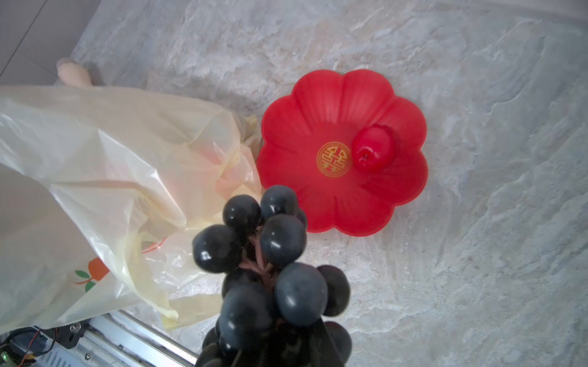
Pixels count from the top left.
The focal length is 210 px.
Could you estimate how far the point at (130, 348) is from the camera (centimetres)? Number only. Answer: 34.4
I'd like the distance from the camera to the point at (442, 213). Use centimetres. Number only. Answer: 32.5
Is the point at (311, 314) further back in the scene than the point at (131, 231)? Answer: nope
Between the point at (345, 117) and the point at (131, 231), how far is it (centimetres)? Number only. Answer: 34.0
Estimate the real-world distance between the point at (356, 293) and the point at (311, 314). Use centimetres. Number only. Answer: 28.7
